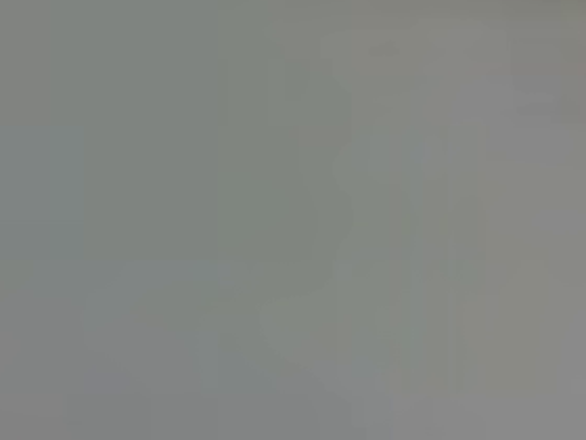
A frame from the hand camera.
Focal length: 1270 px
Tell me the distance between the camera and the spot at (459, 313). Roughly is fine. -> 36 centimeters.
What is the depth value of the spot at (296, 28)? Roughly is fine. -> 43 centimeters.
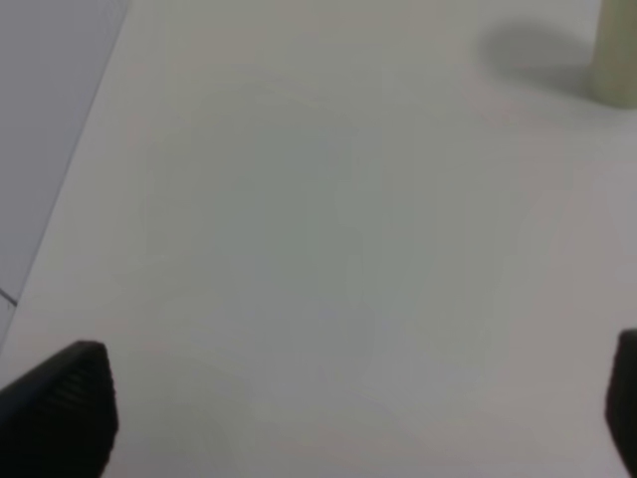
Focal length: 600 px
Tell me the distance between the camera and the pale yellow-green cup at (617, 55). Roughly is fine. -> 38 centimeters.
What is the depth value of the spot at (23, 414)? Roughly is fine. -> 9 centimeters.
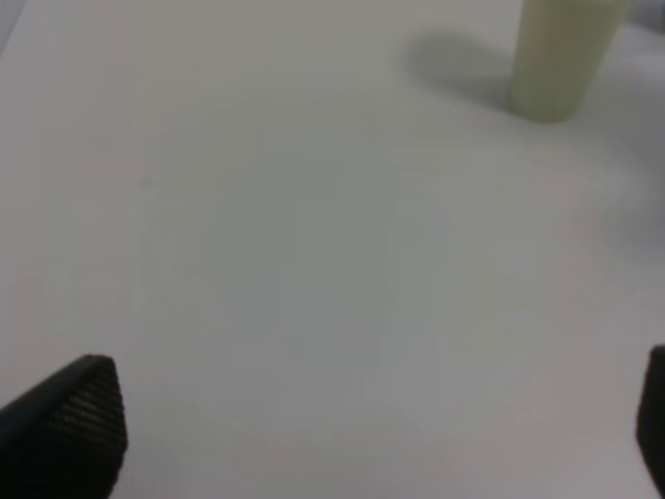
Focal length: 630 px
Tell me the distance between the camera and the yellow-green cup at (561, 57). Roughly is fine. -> 38 centimeters.
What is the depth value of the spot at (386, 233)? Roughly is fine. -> 39 centimeters.
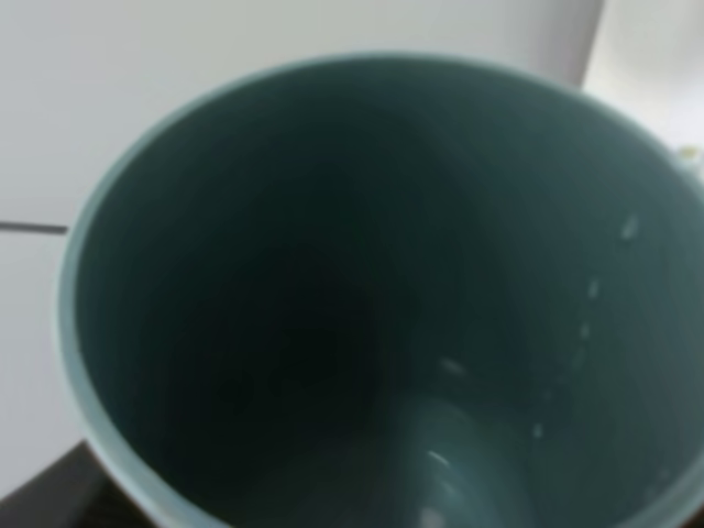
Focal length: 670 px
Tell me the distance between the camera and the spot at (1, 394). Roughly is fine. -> 31 centimeters.
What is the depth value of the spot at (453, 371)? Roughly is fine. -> 15 centimeters.
